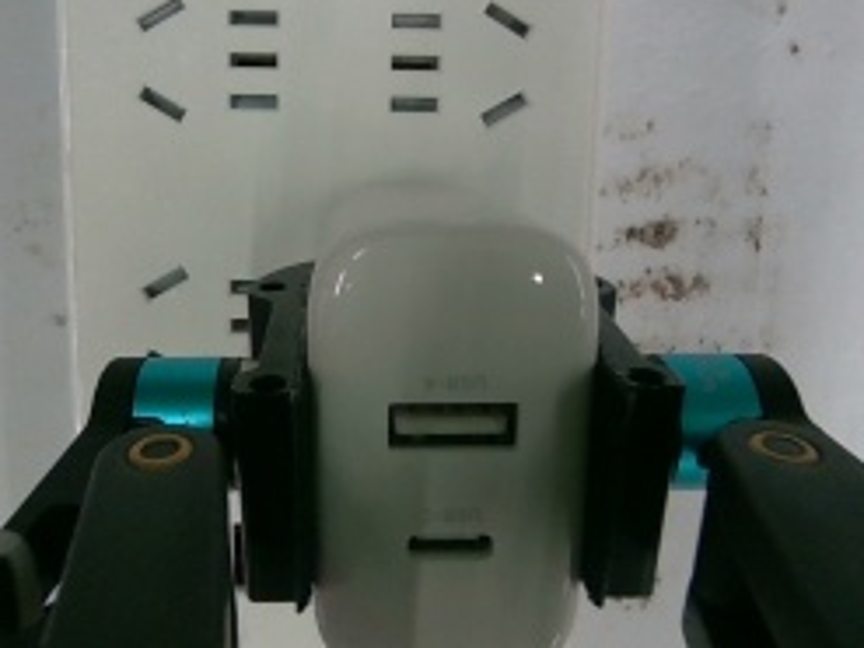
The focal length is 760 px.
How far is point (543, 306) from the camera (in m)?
0.08
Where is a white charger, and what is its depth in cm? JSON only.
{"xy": [452, 327], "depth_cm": 7.8}
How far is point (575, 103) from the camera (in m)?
0.12
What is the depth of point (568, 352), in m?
0.08
